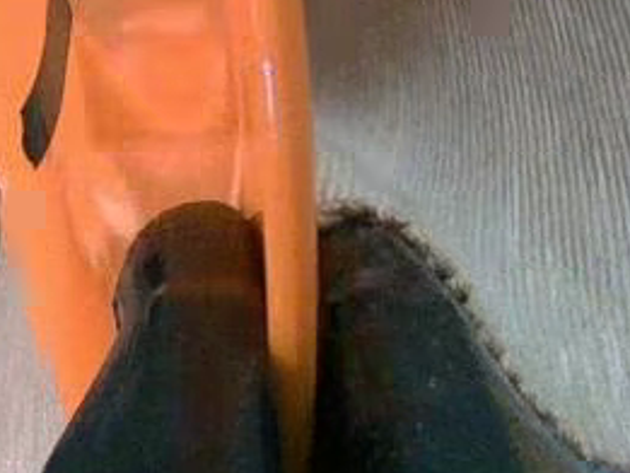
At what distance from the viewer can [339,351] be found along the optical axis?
7.1 cm

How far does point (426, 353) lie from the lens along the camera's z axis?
69 millimetres

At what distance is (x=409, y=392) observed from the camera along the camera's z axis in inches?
2.61

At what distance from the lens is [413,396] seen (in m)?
0.066

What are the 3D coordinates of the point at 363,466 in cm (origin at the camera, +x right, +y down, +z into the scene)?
(0.3, 1.5, 6.4)

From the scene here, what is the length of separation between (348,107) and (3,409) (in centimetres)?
13.9

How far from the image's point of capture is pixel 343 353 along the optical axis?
0.232 ft

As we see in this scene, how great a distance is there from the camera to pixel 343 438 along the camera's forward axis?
2.61 inches

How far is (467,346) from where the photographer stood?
0.230ft

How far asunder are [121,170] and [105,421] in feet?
0.255

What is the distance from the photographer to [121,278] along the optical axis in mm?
80

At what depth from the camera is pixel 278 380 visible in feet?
0.229

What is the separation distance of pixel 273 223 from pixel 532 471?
24 millimetres

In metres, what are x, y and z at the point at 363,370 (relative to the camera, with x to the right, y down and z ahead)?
(0.003, 0.009, 0.069)

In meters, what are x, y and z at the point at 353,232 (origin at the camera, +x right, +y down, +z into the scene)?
(0.003, 0.000, 0.082)
